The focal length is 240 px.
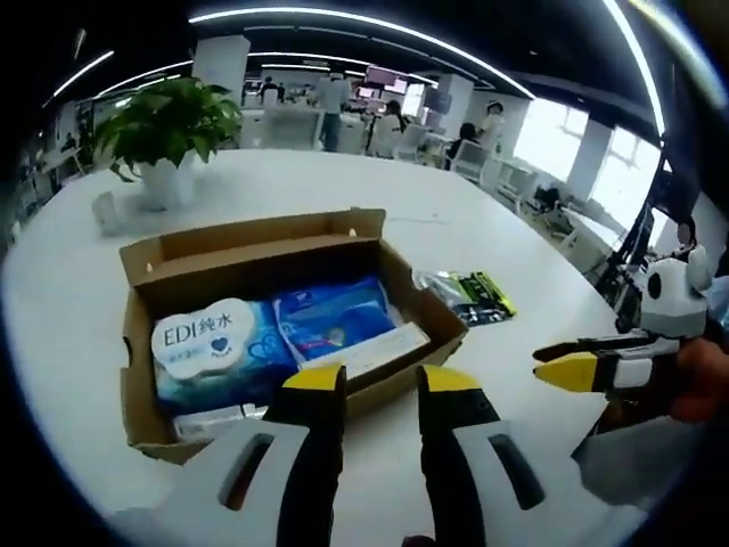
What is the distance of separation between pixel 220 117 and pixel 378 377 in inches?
23.17

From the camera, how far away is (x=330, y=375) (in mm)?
98

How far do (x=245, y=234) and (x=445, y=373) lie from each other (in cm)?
34.6

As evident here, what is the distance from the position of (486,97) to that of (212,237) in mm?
7262

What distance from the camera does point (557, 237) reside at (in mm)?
3349

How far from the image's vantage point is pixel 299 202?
52.5cm

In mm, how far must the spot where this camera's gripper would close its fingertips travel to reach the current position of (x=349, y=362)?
67

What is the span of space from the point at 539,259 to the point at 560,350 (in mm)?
519

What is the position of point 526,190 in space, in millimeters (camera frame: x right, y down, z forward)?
(2538, -1233, 3334)

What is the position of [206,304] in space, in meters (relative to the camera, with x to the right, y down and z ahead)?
(-0.175, 0.042, 0.205)

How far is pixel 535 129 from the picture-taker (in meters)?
4.002

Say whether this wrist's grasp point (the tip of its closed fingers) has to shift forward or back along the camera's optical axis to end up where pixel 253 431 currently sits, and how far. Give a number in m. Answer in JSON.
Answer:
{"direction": "back", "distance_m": 0.072}

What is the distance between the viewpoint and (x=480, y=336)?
31.7 centimetres

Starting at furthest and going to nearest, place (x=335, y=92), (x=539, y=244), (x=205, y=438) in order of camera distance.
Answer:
(x=335, y=92) > (x=539, y=244) > (x=205, y=438)

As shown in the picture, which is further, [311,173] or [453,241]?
[311,173]

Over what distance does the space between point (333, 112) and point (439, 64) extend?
422.4 cm

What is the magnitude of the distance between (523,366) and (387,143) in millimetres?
2895

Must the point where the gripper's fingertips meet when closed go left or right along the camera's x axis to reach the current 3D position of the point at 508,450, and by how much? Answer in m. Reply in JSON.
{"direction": "right", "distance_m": 0.038}

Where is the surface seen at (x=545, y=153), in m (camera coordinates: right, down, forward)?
(3.742, -2.450, 3.924)

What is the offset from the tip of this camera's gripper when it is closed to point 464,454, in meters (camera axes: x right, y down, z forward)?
(0.026, -0.001, -0.079)

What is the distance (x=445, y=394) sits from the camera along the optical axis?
0.075 m

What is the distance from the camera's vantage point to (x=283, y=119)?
147.9cm

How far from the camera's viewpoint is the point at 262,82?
416.2cm

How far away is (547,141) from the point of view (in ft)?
12.553

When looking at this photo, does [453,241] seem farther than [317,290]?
Yes

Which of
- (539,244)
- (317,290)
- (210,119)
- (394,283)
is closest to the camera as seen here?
(317,290)

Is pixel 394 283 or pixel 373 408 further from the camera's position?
pixel 394 283
